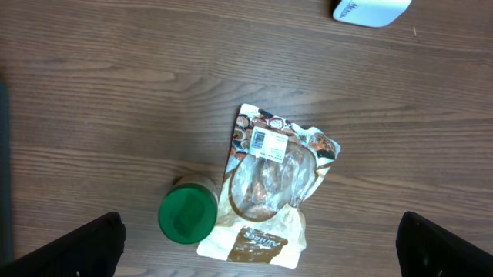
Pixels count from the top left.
teleop here, will the label at x=269, y=141 fit between the pads at 7.3 cm open? True or false? Answer: true
Give the depth of the label at x=269, y=141 relative to the camera. Measure in cm. Just the number. Answer: 34.0
